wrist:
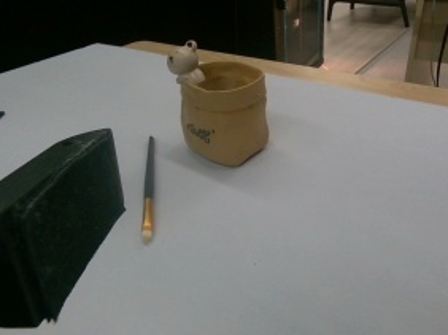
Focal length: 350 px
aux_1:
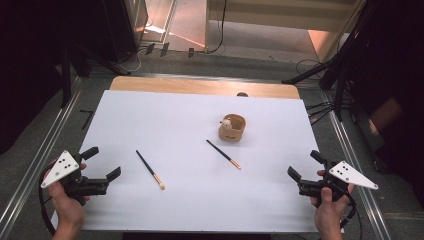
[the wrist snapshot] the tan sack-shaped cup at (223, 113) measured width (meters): 0.08
